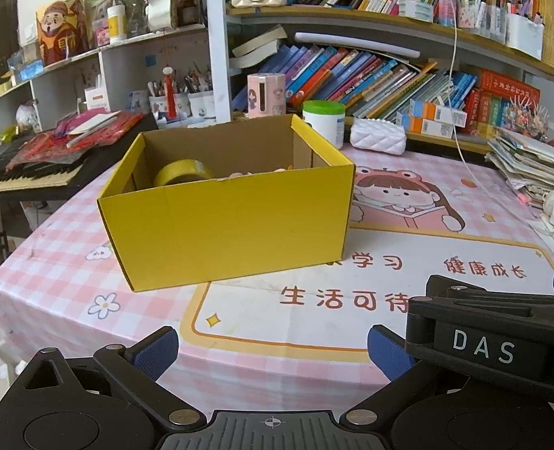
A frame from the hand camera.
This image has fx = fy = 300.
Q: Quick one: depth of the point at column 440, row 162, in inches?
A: It's 24.8 inches away.
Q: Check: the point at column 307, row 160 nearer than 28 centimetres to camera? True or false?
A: false
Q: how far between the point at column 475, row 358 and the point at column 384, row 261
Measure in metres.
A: Around 0.287 metres.
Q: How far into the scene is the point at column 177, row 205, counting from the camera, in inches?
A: About 10.1 inches from the camera.
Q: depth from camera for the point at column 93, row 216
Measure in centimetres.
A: The depth is 43.9 centimetres.
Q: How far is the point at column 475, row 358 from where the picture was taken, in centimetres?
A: Roughly 6.3 centimetres.
